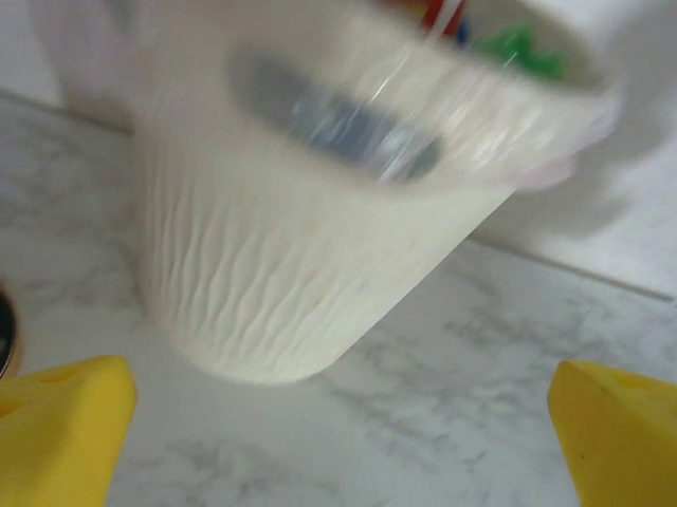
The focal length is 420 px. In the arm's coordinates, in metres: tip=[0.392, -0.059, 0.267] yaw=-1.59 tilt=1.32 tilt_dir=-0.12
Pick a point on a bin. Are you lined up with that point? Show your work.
Bin: at (287, 275)
Where the gripper would land if it went straight down: below the picture
Offset right in the picture ≈ 0.003 m
Offset up in the picture ≈ 0.103 m
Picture right, in the arm's axes = (cos(yaw), sin(yaw)) = (cos(-1.59), sin(-1.59)) = (-0.019, -1.000)
Picture up, in the arm's axes = (-sin(yaw), cos(yaw)) = (1.000, -0.019)
Move = offset right × picture right + offset up × picture up = 0.003 × (-0.019, -1.000) + 0.103 × (1.000, -0.019) = (0.103, -0.005) m
New position = tip + move = (0.392, -0.059) + (0.103, -0.005) = (0.495, -0.064) m
Distance to move = √(0.103² + (-0.005)²) = 0.103 m
Lined up (within 0.02 m)? 0.103 ≥ 0.02, so no
